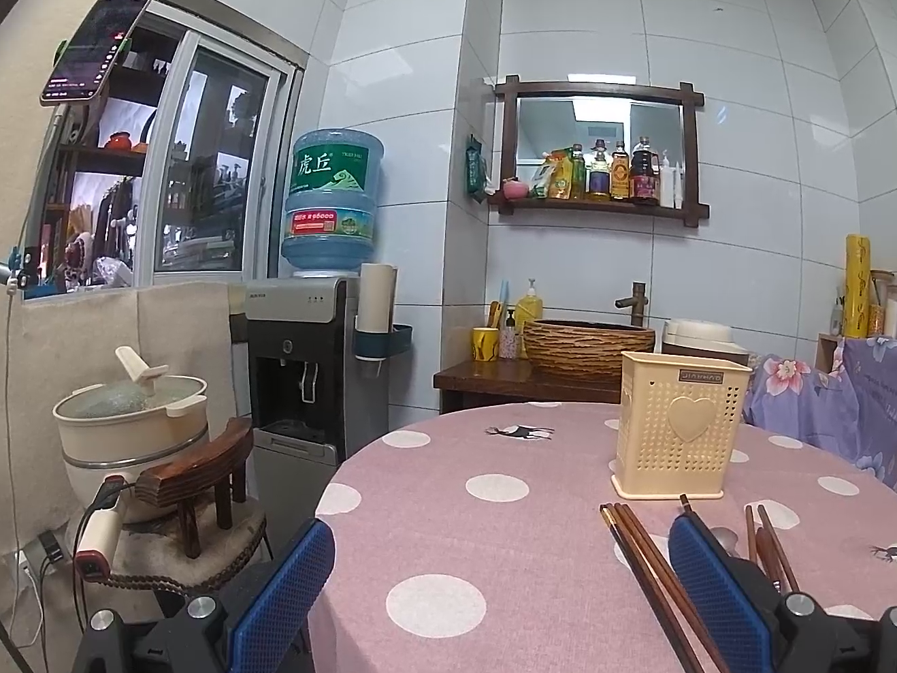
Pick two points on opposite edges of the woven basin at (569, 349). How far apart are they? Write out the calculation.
Real span ~ 14.3 cm
Edge pixels: (585, 377), (590, 322)
Span in the image = sqrt((590 - 585)**2 + (377 - 322)**2) = 55 px
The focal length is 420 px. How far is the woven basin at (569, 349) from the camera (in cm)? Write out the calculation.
Distance = focal length * real span / span in the image = 420 * 14.3 / 55 = 109.2 cm
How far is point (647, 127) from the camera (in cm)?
124.1
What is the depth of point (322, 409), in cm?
99.5
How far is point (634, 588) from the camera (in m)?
0.292
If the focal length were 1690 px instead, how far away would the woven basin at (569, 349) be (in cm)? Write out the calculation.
Distance = focal length * real span / span in the image = 1690 * 14.3 / 55 = 439.4 cm
